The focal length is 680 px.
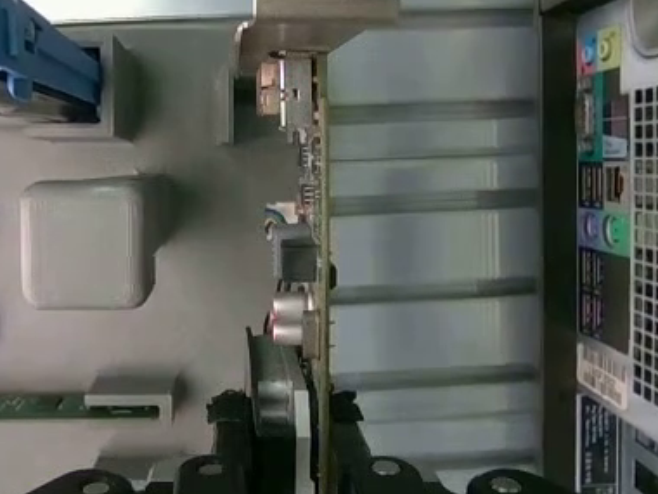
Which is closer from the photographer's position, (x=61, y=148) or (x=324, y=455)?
(x=324, y=455)

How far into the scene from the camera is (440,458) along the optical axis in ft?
1.060

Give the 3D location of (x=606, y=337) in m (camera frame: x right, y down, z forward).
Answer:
(0.109, 0.035, 0.283)

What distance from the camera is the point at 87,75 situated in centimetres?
22.4

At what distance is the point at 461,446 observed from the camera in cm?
32.4

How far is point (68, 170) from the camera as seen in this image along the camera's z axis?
0.279m

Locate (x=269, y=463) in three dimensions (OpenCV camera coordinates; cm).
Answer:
(-1.2, 4.2, 13.5)

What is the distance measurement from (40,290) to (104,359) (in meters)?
0.152

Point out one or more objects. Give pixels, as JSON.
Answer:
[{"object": "gpu", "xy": [310, 221]}]

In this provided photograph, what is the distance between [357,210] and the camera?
305 millimetres

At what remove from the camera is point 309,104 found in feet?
0.466

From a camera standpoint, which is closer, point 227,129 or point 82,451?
point 227,129

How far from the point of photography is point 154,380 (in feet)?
0.947

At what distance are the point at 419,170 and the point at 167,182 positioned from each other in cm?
11.1

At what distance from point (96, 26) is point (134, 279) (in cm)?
17.5

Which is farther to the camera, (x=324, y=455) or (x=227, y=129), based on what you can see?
(x=227, y=129)

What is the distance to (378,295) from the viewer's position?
1.019ft

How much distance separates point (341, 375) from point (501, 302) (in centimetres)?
7.9
